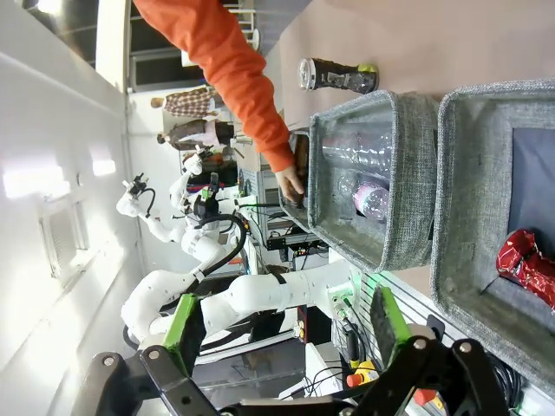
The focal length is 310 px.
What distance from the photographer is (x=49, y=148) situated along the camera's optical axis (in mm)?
2379

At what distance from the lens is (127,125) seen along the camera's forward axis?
505.9 cm

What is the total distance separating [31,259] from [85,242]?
105.3 cm

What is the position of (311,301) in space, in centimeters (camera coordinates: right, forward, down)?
(10.4, 94.7, 27.0)

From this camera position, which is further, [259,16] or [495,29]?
[259,16]

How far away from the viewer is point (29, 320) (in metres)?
1.69

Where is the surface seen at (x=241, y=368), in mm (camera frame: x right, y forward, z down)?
(-482, 3778, 2034)

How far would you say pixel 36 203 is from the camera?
209.2 cm

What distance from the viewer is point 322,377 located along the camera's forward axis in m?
1.01

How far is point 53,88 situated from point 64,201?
3.808 ft

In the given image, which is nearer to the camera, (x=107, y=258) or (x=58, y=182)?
(x=58, y=182)

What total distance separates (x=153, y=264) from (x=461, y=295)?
568.9cm

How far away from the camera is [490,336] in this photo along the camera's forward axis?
22.3cm

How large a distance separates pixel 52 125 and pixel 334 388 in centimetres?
318.1

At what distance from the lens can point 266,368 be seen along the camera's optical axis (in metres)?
3.76

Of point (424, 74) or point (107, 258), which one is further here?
point (107, 258)

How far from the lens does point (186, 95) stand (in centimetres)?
440.3
